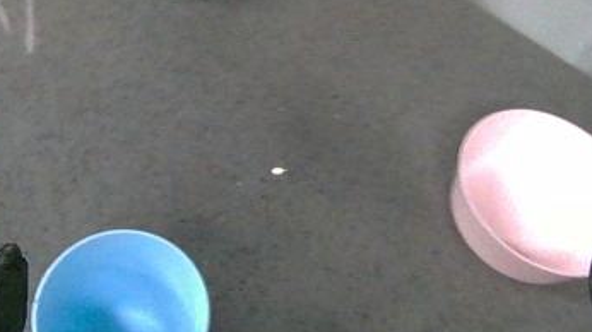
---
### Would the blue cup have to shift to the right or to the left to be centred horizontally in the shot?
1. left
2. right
2

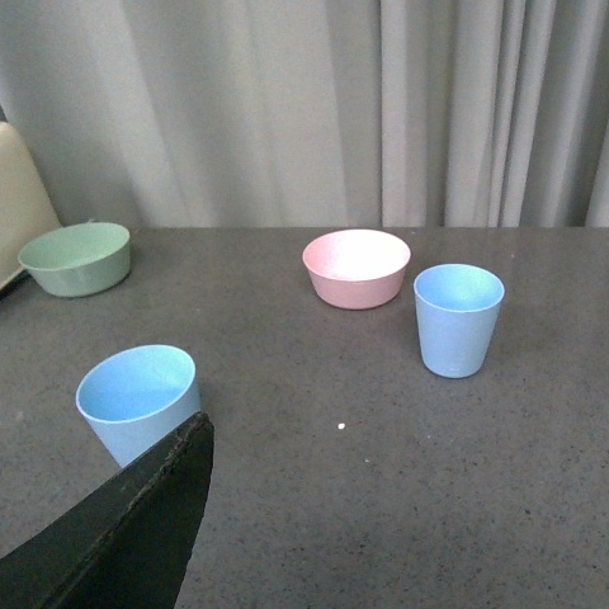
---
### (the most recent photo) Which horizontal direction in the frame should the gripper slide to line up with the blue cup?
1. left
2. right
2

